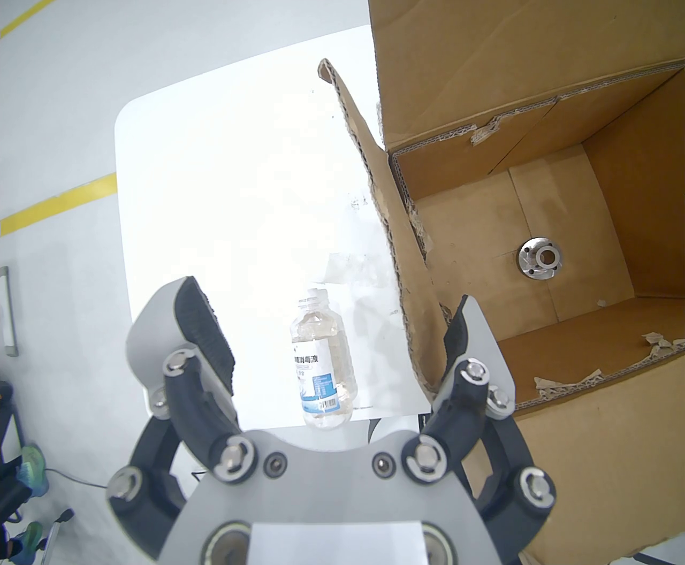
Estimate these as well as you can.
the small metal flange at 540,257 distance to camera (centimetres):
32.5
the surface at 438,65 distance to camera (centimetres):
15.9
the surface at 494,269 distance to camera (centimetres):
34.3
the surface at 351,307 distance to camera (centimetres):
37.3
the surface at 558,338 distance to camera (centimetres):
28.6
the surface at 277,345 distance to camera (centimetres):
38.6
